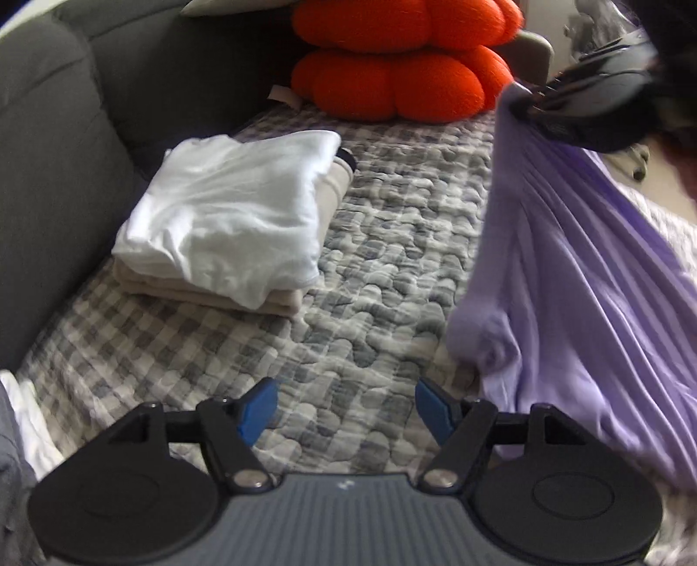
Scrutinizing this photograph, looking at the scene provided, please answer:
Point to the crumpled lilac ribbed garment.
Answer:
(580,279)

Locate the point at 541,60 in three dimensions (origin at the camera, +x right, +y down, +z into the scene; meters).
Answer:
(0.387, -0.484, 0.411)

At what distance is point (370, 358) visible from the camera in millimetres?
205

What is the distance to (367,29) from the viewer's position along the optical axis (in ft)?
0.975

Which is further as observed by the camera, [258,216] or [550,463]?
[258,216]

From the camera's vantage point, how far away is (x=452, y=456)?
71 mm

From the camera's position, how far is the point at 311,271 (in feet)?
0.647

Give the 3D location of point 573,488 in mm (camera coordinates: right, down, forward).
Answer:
(51, 40, 50)

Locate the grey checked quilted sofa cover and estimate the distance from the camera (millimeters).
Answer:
(384, 279), 240 millimeters

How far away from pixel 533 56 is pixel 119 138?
73.7cm

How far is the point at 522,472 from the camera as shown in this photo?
0.060 m

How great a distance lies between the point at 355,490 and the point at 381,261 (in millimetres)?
208

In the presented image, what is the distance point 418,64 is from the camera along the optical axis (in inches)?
13.15

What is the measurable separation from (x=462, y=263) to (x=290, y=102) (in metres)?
0.396

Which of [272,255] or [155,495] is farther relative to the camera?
[272,255]

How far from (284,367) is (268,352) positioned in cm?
1.7

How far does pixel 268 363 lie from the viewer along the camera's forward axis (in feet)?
0.691

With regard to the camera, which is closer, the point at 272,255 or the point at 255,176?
the point at 272,255

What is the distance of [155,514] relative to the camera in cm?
4.5
